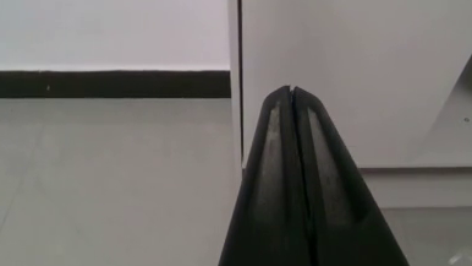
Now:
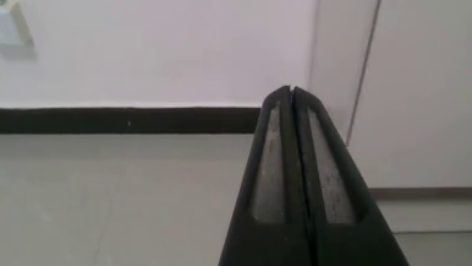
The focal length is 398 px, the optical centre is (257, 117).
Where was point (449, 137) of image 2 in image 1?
[352, 116]
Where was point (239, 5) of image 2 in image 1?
out of view
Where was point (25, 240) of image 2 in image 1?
out of view
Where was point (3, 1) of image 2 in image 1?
out of view
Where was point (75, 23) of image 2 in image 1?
out of view
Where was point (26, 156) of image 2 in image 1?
out of view
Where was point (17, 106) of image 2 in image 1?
out of view
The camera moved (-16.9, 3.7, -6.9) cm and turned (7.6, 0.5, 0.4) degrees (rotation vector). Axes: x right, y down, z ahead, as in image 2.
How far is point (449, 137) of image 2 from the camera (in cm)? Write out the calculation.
Match in image 1: (352, 116)
Lens distortion: small
With the camera's turn undone = (352, 116) rotated by (-7.6, -0.5, -0.4) degrees = (349, 168)
Parallax in x = 349 - 449 = -100 px
Pixels from centre = 349 - 257 = 92 px
Depth = (focal length × move right - pixels from centre × move ahead) / parallax = (398 × (-16.9) - 92 × (-6.9)) / (-100) = (-6726.2 - (-634.8)) / (-100) = -6091.4 / (-100) = 60.9 cm
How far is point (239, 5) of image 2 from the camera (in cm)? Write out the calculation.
Match in image 1: out of view, so can't triangulate
Depth ≈ 73.9 cm
